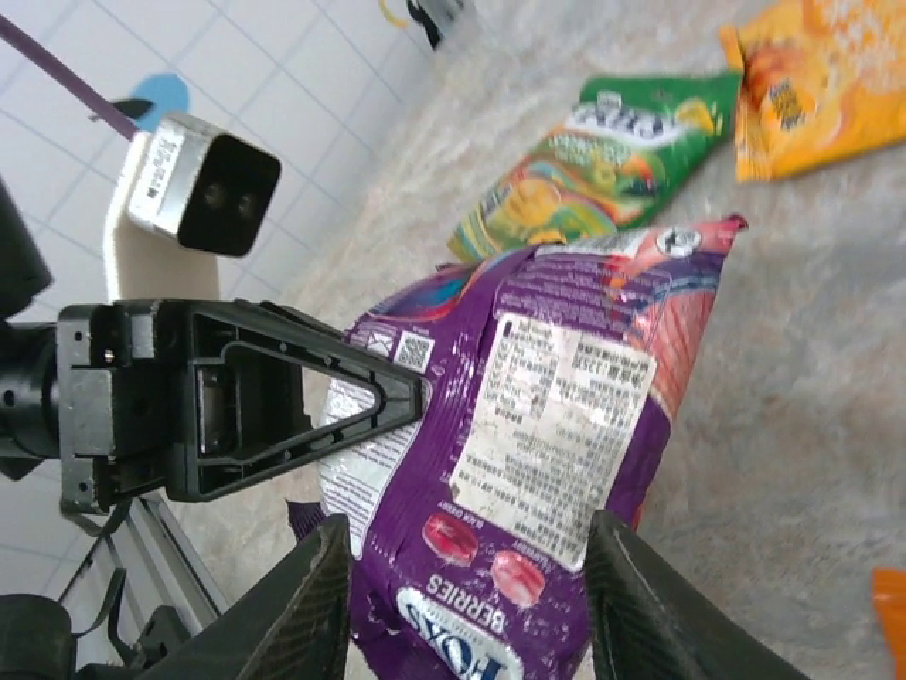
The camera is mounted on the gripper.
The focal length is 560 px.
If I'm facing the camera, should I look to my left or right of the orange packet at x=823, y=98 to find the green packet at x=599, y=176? Right.
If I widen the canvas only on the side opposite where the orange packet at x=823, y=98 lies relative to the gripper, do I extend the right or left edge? Left.
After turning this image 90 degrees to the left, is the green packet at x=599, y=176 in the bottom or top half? Top.
